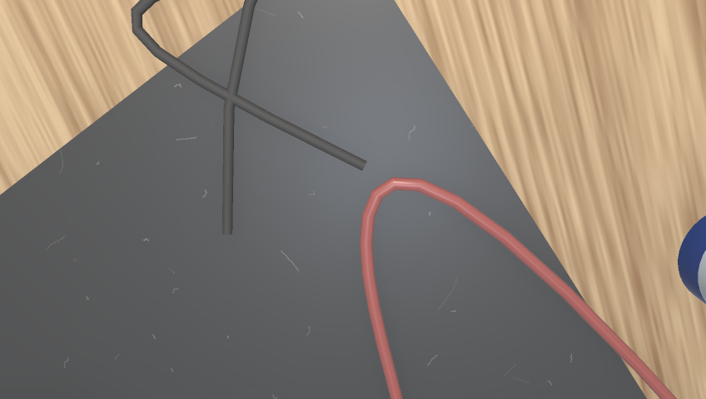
### Depth to the spot at pixel 81,334, please. Report lengths in cm. Reply in plain English.
24.8 cm from the camera.

### Let me know the depth of the spot at pixel 198,169. Report lengths in cm. Reply in plain English.
That's 22.4 cm.

### I need to know: is the spot at pixel 492,289 over 17 cm from the camera?
yes

### Distance of the spot at pixel 369,305 from the lens in cm? Reply in plain English.
23.2 cm from the camera.

### i need the depth for the spot at pixel 429,108
Report lengths in cm. Reply in plain English.
Its depth is about 21.3 cm.

### How far would I have to move to get from the spot at pixel 492,289 to the spot at pixel 198,169 in a straight line in cm? Reply in plain English.
approx 13.9 cm

### How far are the spot at pixel 207,248 and the spot at pixel 377,239 from each other in cm? Reply in plain English.
Roughly 7.6 cm.

